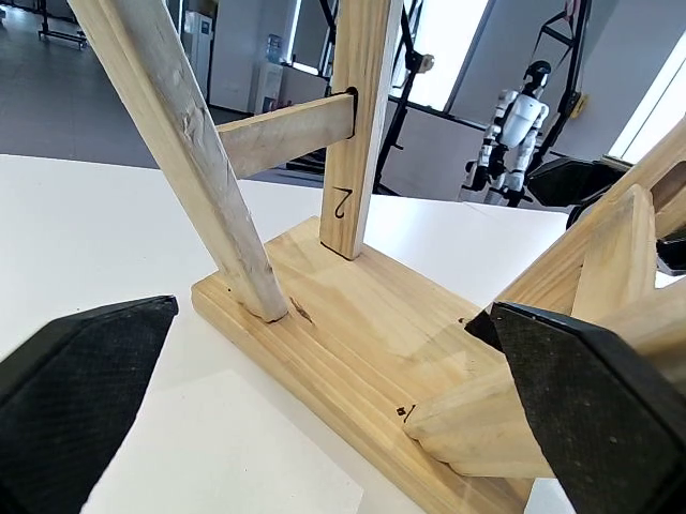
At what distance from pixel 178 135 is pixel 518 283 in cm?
21.9

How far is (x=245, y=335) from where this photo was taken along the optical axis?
0.217 meters

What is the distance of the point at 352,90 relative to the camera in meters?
0.232

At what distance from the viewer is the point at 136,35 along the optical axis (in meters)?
0.111

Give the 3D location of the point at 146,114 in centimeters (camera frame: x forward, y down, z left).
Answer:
(13.5, -6.9, 8.1)

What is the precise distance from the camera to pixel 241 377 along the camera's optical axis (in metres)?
0.210

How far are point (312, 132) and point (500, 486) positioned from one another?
9.27 inches

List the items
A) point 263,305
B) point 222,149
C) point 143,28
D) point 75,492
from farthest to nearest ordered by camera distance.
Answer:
point 263,305 → point 222,149 → point 143,28 → point 75,492

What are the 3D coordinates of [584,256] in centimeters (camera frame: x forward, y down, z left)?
(18.4, -1.4, -13.7)

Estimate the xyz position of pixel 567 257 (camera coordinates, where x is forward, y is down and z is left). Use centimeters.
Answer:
(19.7, -1.4, -13.6)

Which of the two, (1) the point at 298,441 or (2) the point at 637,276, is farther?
(1) the point at 298,441

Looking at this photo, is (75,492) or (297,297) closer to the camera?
(75,492)

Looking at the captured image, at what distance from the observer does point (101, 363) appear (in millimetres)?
70

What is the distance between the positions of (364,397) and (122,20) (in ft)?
0.659

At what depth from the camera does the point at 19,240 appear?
25.6cm

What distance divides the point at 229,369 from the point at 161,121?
14.7 centimetres

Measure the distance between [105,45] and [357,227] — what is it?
21.3cm

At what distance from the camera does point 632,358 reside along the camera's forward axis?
2.43 inches

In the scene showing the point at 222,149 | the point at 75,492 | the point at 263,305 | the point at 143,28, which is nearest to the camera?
the point at 75,492

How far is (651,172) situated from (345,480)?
0.769ft

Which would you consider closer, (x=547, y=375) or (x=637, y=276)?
(x=547, y=375)

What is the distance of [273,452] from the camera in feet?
0.586

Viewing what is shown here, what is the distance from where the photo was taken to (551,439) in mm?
72
